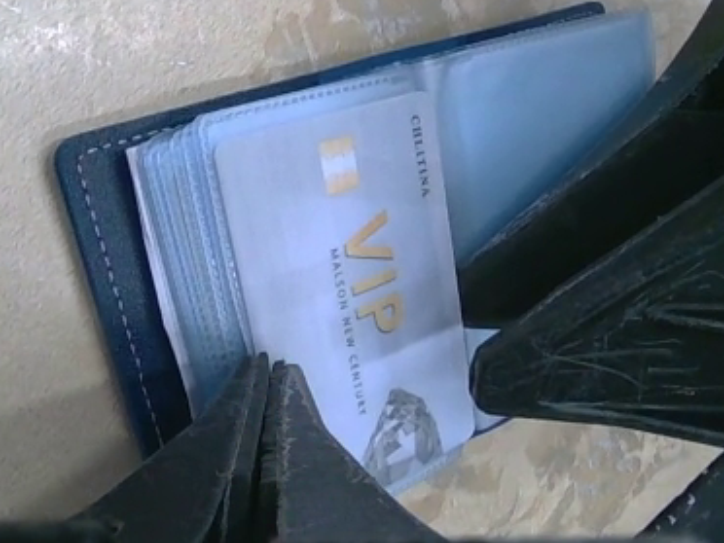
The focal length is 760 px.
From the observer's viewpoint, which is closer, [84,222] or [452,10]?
[84,222]

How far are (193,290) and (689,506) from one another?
23.5cm

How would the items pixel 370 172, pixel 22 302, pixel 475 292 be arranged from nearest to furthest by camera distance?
pixel 22 302, pixel 370 172, pixel 475 292

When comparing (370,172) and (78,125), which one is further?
(370,172)

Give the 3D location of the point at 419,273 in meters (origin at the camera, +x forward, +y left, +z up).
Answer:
(0.170, -0.013, 0.000)

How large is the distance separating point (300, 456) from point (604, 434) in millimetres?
185

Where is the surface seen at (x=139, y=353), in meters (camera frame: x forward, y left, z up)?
(0.140, 0.042, -0.015)

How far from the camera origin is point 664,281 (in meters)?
0.137

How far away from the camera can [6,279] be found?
0.127m

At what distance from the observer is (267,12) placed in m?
0.155

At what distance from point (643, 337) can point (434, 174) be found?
0.183ft

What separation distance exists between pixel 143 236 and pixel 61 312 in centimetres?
2.0

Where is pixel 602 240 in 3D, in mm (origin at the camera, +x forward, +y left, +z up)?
(176, -54, 7)

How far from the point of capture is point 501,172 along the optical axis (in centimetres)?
18.1

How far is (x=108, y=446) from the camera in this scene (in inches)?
5.63

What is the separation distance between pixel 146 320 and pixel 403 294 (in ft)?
0.187

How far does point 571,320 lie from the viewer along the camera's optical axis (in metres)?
0.141

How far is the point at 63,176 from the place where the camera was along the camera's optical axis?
5.11 inches

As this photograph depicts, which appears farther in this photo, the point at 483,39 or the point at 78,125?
the point at 483,39

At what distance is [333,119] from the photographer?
0.497ft

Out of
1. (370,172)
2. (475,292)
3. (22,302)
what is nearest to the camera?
(22,302)

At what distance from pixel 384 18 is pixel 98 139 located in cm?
7.6

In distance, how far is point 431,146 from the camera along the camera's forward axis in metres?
0.168
